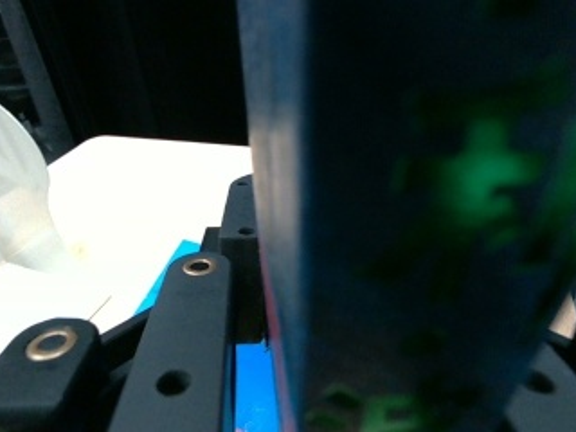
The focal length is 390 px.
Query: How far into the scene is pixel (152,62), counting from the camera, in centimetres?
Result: about 119.0 cm
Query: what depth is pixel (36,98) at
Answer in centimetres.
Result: about 129.0 cm
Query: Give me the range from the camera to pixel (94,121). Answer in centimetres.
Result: about 137.6 cm
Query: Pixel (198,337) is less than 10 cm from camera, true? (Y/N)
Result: Y
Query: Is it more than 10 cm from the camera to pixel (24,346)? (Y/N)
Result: N
